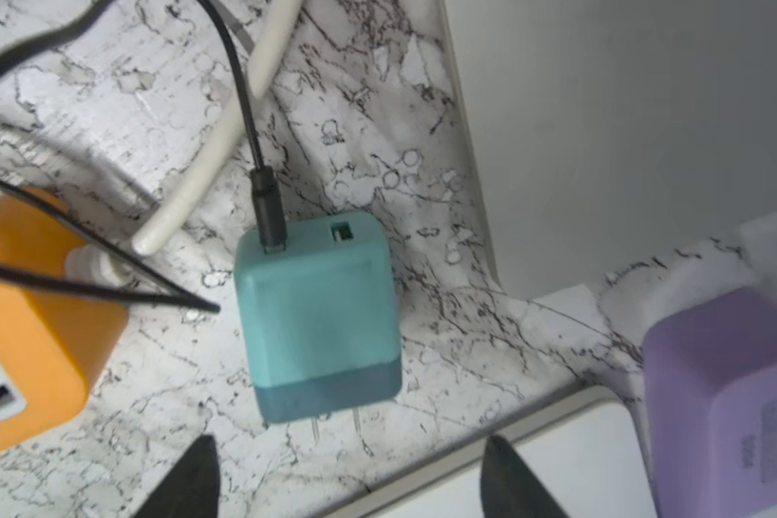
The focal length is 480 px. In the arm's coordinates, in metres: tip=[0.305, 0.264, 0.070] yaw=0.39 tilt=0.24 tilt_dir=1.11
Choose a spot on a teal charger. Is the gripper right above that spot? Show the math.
Teal charger: at (315, 292)
Spot straight below the gripper: (334, 364)
Offset right in the image ≈ -0.005 m
Offset up in the image ≈ 0.019 m
Image right, in the arm's axes = (cos(yaw), sin(yaw)) = (cos(0.39), sin(0.39)) = (0.925, 0.380)
Image up, in the arm's axes = (-sin(yaw), cos(yaw)) = (-0.380, 0.925)
Move = offset right * image right + offset up * image up = -0.005 * (0.925, 0.380) + 0.019 * (-0.380, 0.925) = (-0.012, 0.016) m
Target = tip + move = (0.305, 0.264) + (-0.012, 0.016) = (0.293, 0.280) m
Distance to move = sqrt((-0.012)^2 + 0.016^2) = 0.02000 m
Lined up (within 0.02 m)? 0.02000 >= 0.02, so no
